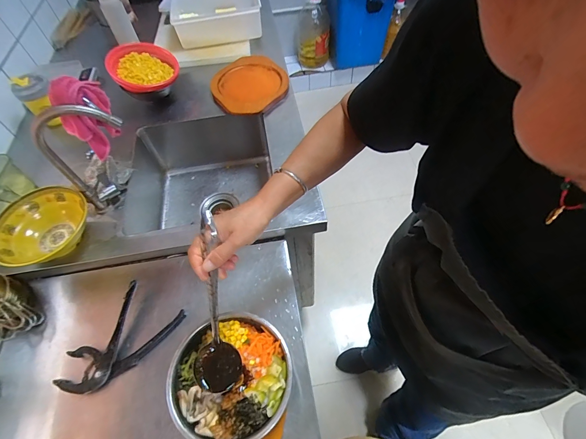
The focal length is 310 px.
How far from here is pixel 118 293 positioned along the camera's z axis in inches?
25.26

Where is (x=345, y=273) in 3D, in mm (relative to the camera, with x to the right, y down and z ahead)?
(247, 251, 1462)

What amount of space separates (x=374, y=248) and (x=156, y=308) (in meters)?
1.121

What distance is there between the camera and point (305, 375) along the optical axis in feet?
1.820

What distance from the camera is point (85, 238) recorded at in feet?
2.219

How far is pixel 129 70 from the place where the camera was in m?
0.852

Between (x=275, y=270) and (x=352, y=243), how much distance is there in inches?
36.13

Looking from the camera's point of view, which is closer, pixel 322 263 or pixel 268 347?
pixel 268 347

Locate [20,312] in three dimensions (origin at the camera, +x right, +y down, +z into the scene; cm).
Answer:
(-52.6, 18.1, 60.5)

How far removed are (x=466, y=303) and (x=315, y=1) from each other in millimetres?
1950

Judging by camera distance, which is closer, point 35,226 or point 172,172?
point 35,226

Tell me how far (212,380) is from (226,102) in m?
0.711

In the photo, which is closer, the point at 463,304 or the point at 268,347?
the point at 463,304

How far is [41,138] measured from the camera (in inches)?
21.33

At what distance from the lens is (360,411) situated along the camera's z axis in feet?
3.704

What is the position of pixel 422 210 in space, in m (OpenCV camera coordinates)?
(0.125, -0.009, 0.301)

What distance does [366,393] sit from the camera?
1.154m

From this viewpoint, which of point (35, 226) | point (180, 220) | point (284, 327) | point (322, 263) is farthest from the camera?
point (322, 263)

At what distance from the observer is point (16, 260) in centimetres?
61.0

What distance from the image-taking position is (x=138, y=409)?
0.530 metres

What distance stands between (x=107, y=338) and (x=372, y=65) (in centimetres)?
204.9

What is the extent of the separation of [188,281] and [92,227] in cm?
26.6

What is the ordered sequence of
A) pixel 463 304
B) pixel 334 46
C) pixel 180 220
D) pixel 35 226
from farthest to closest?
pixel 334 46, pixel 180 220, pixel 35 226, pixel 463 304
